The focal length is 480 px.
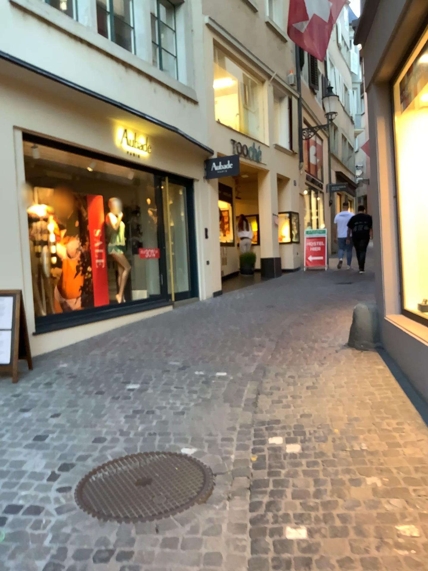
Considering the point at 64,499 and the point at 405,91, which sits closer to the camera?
the point at 64,499

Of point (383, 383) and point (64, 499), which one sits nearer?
point (64, 499)

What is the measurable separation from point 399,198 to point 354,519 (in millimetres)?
3244

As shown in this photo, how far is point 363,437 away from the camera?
2.93 m

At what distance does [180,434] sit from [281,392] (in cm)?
104

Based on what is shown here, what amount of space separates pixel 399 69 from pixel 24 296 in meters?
3.88

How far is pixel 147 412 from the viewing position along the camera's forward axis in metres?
3.52

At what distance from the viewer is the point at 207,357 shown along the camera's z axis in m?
5.00

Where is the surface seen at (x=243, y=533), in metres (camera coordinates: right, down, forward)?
(0.13, 1.12, 2.12)

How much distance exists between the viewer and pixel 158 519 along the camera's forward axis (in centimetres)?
223

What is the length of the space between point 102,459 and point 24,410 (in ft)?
3.54

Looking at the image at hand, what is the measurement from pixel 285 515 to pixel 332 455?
24.8 inches

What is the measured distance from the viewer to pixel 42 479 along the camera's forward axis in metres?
2.62

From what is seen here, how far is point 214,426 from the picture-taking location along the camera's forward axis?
327 centimetres

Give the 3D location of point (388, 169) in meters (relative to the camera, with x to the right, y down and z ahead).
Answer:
(1.70, -1.07, 4.68)

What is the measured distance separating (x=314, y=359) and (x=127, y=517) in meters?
2.84

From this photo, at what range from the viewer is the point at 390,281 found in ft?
15.5

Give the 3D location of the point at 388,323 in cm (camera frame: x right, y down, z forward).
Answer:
(160, 40, 440)

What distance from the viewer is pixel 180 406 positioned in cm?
364

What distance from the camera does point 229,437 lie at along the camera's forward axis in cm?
308
